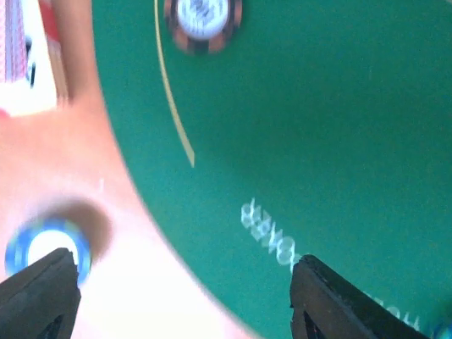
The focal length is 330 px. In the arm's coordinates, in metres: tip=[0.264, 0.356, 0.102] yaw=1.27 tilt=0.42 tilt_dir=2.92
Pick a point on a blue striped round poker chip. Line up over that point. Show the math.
Blue striped round poker chip: pixel (41, 236)
Where the gripper would land: (194, 209)
Error right in the image ≈ -0.078 m
Error up in the image ≈ -0.012 m
Image right, in the arm's axes = (cos(yaw), sin(yaw)) = (cos(1.27), sin(1.27)) = (0.296, 0.955)
Image up, in the arm's axes = (-sin(yaw), cos(yaw)) = (-0.955, 0.296)
Move = error right · image right + error up · image up = -0.078 · (0.296, 0.955) + (-0.012) · (-0.955, 0.296) = (-0.012, -0.078) m
New position = tip + move = (0.264, 0.356) + (-0.012, -0.078) = (0.252, 0.278) m
Length of the move = √((-0.012)² + (-0.078)²) = 0.079 m
Lined up already (within 0.02 m)? 0.079 ≥ 0.02, so no
